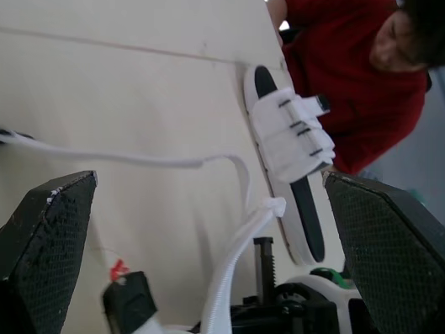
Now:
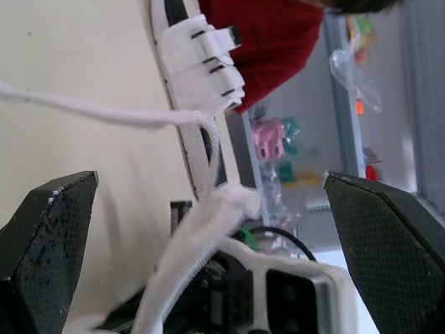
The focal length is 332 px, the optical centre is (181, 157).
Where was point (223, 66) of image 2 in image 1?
[310, 129]
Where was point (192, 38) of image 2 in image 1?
[279, 106]
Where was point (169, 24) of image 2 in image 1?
[259, 97]
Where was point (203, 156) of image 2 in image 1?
[295, 213]
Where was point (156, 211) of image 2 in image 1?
[247, 256]
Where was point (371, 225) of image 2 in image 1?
on the gripper
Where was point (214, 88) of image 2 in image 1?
[302, 149]
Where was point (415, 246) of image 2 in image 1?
on the gripper
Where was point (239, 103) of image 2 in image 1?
[330, 163]
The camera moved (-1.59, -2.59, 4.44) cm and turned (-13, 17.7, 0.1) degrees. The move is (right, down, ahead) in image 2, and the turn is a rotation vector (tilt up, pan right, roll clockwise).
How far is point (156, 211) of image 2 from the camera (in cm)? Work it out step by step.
Match in image 1: (247, 256)
Lens distortion: small
Corrected for the turn = (247, 256) rotated by (13, -17.7, -0.1) degrees = (143, 177)
Shift in y = 177 - 211 = -34 px
Pixels from centre = 177 - 157 = 20 px
Depth = (focal length * move down - pixels from centre * move ahead) / shift = (332 * (-2.59) - 20 * 4.44) / (-34) = (-859.88 - 88.8) / (-34) = -948.68 / (-34) = 27.9 cm
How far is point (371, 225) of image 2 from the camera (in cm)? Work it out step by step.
Match in image 1: it moves with the camera, so can't triangulate
Depth: about 7.6 cm
